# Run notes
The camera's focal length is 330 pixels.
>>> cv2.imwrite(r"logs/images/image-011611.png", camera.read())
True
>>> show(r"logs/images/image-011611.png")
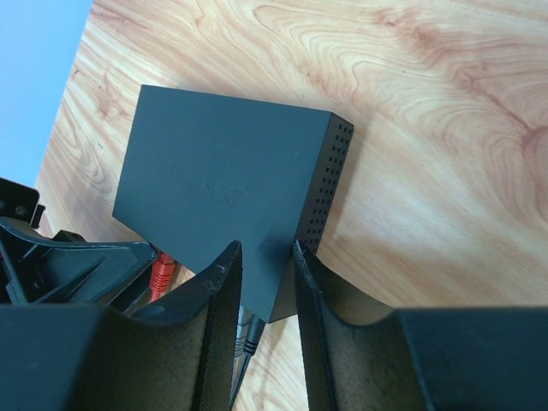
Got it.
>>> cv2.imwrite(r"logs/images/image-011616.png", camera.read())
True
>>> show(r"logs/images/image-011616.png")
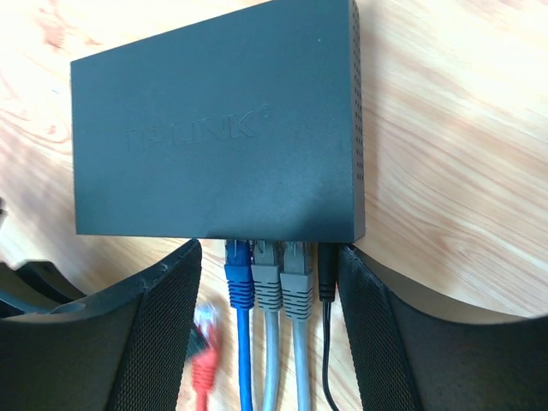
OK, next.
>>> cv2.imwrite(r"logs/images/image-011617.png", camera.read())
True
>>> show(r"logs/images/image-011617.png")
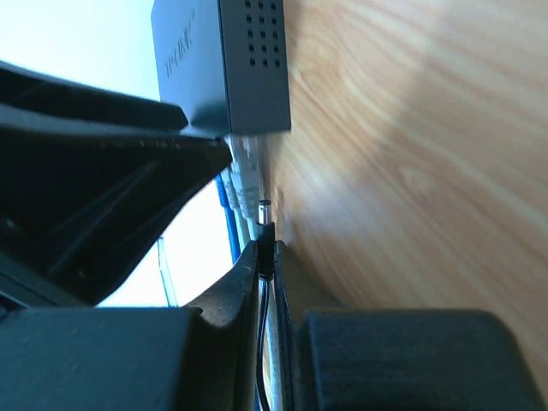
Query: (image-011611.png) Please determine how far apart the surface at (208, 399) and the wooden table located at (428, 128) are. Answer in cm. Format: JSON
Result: {"value_cm": 12.8}
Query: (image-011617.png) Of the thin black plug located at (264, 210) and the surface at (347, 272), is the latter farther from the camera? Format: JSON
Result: {"value": false}
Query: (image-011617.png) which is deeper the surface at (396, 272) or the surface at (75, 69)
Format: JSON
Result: {"value": "surface at (75, 69)"}
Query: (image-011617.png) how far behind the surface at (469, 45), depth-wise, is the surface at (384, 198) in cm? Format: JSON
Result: {"value_cm": 2.6}
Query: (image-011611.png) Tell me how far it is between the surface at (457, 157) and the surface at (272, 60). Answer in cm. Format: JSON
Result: {"value_cm": 11.6}
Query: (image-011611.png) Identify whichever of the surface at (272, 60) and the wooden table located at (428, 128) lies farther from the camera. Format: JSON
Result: {"value": "surface at (272, 60)"}
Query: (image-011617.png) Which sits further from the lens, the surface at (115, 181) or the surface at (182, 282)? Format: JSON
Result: {"value": "surface at (182, 282)"}
